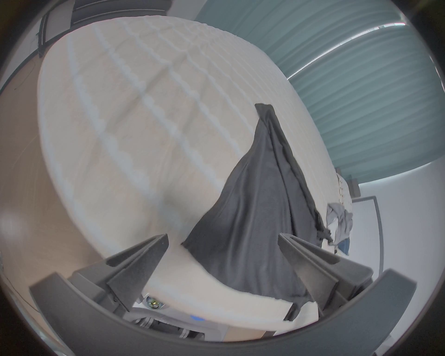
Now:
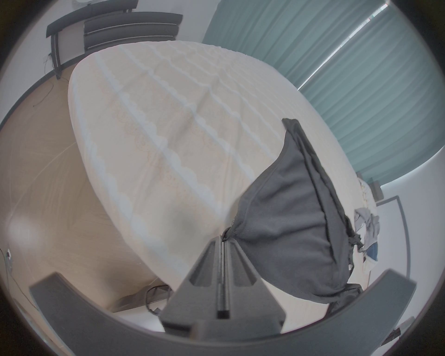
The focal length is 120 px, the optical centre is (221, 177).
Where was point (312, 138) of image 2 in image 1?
[289, 127]
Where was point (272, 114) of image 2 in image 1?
[243, 97]
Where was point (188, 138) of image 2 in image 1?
[129, 120]
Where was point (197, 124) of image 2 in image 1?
[144, 104]
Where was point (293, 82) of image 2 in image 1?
[283, 70]
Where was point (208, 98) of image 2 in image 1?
[166, 76]
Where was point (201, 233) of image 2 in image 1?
[132, 221]
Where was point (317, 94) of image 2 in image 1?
[306, 86]
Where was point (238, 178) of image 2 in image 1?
[180, 163]
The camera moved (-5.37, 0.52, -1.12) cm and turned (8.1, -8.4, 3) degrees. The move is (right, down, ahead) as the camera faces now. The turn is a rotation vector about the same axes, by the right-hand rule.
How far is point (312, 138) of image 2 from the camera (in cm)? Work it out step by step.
Same point in image 1: (289, 127)
Lens distortion: too large to triangulate
Estimated depth ≈ 38.5 cm
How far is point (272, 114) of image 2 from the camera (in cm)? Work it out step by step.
Same point in image 1: (243, 97)
Lens distortion: too large to triangulate
Estimated depth ≈ 29.2 cm
